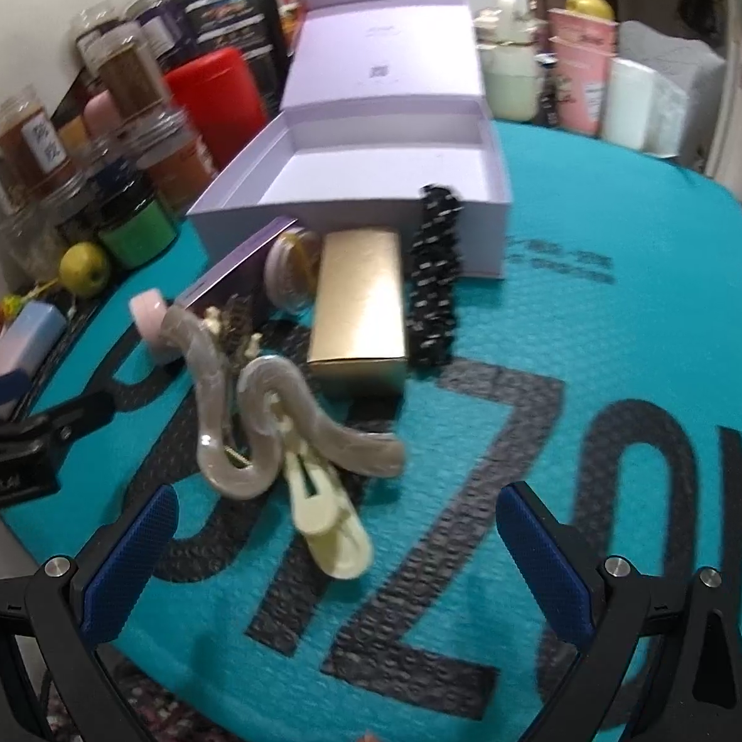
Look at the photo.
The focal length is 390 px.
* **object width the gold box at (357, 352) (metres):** 0.05
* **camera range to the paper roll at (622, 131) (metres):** 0.31
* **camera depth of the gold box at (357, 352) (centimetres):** 18
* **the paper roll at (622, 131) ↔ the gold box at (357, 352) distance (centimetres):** 47
